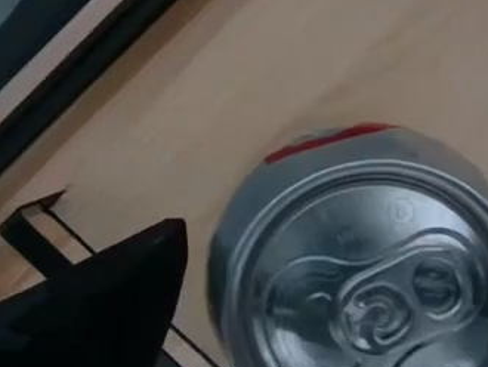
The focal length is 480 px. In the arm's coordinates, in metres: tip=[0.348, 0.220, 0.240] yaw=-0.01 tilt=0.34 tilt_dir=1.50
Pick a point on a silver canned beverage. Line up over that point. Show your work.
Silver canned beverage: pixel (370, 280)
Going straight down, the gripper lands at: (353, 245)
Error right in the image ~ 0.002 m
Error up in the image ~ -0.004 m
Image right, in the arm's axes = (cos(yaw), sin(yaw)) = (cos(-0.01), sin(-0.01)) = (1.000, -0.010)
Image up, in the arm's axes = (-sin(yaw), cos(yaw)) = (0.010, 1.000)
Move = error right * image right + error up * image up = 0.002 * (1.000, -0.010) + (-0.004) * (0.010, 1.000) = (0.002, -0.004) m
Goal = tip + move = (0.348, 0.220) + (0.002, -0.004) = (0.350, 0.216) m
Distance to move = sqrt(0.002**2 + (-0.004)**2) = 0.004 m
Lined up to begin with (within 0.02 m)? 0.004 < 0.02, so yes
